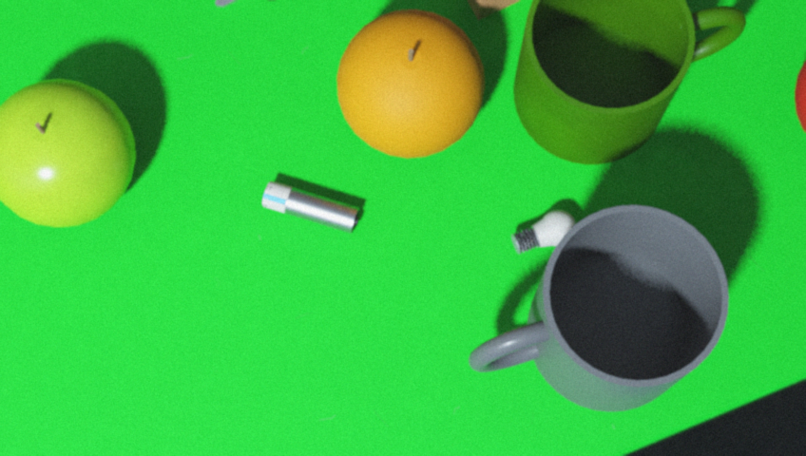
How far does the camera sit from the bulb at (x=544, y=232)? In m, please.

0.73

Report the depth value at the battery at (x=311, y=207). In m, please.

0.73

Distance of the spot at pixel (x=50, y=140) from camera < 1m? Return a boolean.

true

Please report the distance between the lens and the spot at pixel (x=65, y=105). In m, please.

0.69

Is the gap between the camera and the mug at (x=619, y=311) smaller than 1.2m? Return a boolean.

true

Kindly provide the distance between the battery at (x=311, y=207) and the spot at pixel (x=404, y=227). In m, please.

0.05

